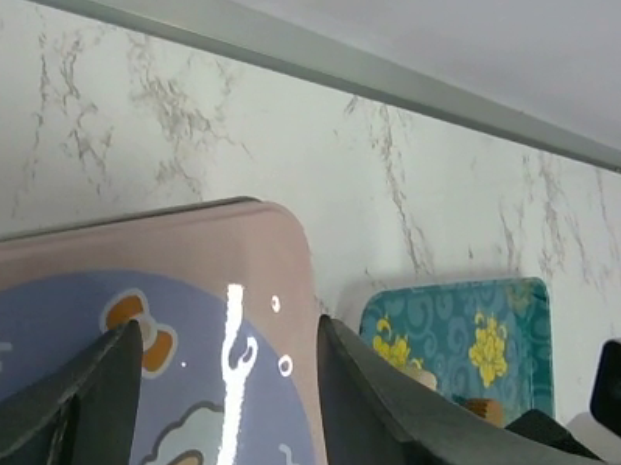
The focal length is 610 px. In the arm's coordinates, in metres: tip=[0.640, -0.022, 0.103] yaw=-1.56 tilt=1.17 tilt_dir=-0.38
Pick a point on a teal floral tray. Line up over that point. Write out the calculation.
Teal floral tray: pixel (480, 333)
Spot straight below the gripper: (178, 334)
Offset right in the image ≈ 0.318 m
Offset up in the image ≈ 0.004 m
Image right, in the arm's axes = (cos(yaw), sin(yaw)) = (cos(-1.56), sin(-1.56)) = (0.011, -1.000)
Image up, in the arm's axes = (-sin(yaw), cos(yaw)) = (1.000, 0.011)
Move = offset right * image right + offset up * image up = 0.318 * (0.011, -1.000) + 0.004 * (1.000, 0.011) = (0.007, -0.318) m
Goal = tip + move = (0.640, -0.022) + (0.007, -0.318) = (0.647, -0.340) m
Length of the move = sqrt(0.007^2 + (-0.318)^2) = 0.318 m
Lined up before the move (within 0.02 m)? 0.318 >= 0.02, so no
